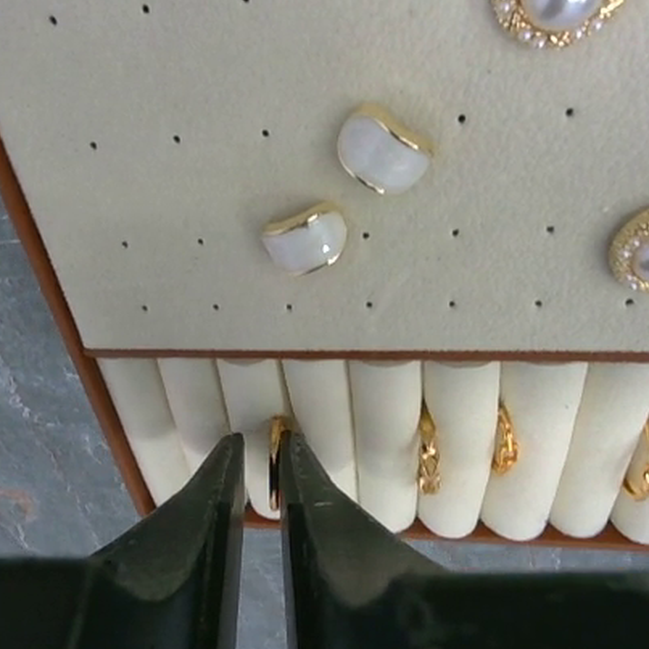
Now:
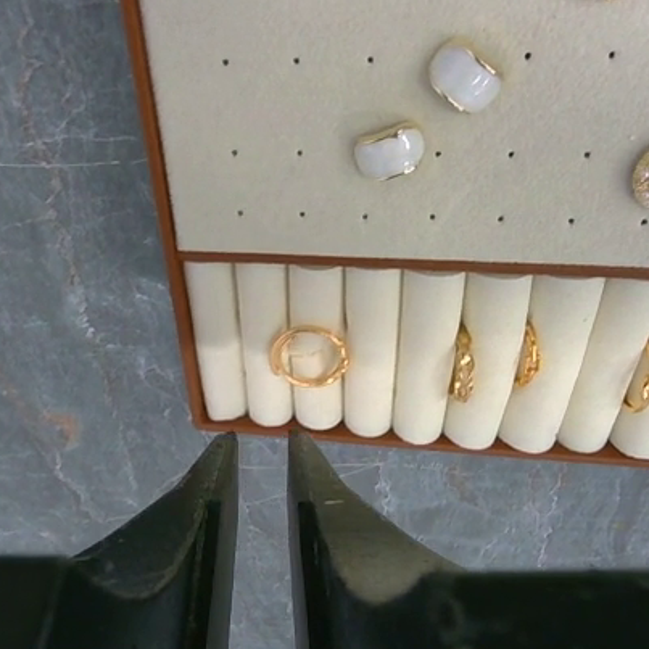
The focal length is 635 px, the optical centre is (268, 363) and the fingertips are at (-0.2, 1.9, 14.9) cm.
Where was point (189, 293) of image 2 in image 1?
[108, 388]
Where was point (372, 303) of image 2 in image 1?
[318, 393]
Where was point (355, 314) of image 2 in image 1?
[300, 404]
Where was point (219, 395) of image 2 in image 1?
[161, 484]
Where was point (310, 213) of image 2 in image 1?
[224, 305]
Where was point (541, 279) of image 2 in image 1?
[511, 365]
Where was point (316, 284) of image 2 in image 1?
[250, 375]
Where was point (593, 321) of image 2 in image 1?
[577, 407]
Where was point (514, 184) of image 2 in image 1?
[463, 266]
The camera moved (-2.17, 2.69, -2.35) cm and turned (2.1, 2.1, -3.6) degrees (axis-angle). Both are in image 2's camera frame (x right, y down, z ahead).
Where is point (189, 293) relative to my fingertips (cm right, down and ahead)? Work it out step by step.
In image 1: (108, 388)
Lens distortion: small
Corrected for the turn = (108, 388) rotated by (-2.1, -2.1, 3.6) degrees = (81, 401)
Parallax in x = 81 - 189 = -108 px
Pixels from centre = 81 - 268 = -187 px
Depth = (focal length * move right - pixels from centre * move ahead) / parallax = (635 * (-2.17) - (-187) * (-2.35)) / (-108) = (-1377.95 - 439.45) / (-108) = -1817.4 / (-108) = 16.8 cm
Right of the camera = (x - centre x) * depth / focal length = (189 - 268) * 16.8 / 635 = -2.1 cm
Down from the camera = (y - centre y) * depth / focal length = (293 - 363) * 16.8 / 635 = -1.9 cm
From the fingertips = (right, down, depth) - fingertips = (-2.1, -1.9, 16.8) - (-0.2, 1.9, 14.9) = (-1.9, -3.8, 1.9) cm
Would the fingertips close on that exact spot? no
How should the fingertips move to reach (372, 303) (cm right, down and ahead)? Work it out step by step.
In image 1: (318, 393)
Lens distortion: small
Corrected for the turn = (318, 393) rotated by (-2.1, -2.1, 3.6) degrees = (292, 419)
Parallax in y = 419 - 303 = 116 px
Pixels from centre = 419 - 363 = 56 px
Depth = (focal length * move down - pixels from centre * move ahead) / parallax = (635 * 2.69 - 56 * (-2.35)) / 116 = (1708.15 - (-131.6)) / 116 = 1839.75 / 116 = 15.9 cm
Right of the camera = (x - centre x) * depth / focal length = (372 - 268) * 15.9 / 635 = 2.6 cm
Down from the camera = (y - centre y) * depth / focal length = (303 - 363) * 15.9 / 635 = -1.5 cm
From the fingertips = (right, down, depth) - fingertips = (2.6, -1.5, 15.9) - (-0.2, 1.9, 14.9) = (2.8, -3.4, 1.0) cm
Would the fingertips close on that exact spot? no
